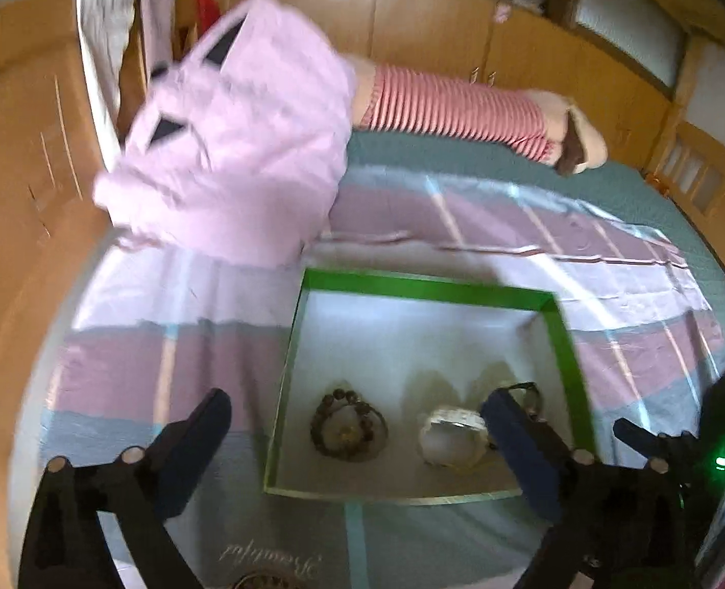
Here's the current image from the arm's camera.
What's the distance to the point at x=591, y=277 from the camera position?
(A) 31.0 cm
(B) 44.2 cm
(B) 44.2 cm
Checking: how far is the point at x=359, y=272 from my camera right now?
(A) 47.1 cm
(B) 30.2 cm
(B) 30.2 cm
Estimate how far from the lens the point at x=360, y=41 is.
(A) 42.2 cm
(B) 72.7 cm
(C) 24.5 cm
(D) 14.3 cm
(B) 72.7 cm
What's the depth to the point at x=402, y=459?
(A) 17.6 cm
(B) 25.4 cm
(B) 25.4 cm
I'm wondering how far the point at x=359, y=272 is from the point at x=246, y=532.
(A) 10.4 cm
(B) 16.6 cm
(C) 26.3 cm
(C) 26.3 cm
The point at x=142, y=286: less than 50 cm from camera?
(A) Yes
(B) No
(A) Yes
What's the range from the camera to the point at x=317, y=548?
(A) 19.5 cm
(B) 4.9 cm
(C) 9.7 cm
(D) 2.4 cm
(A) 19.5 cm
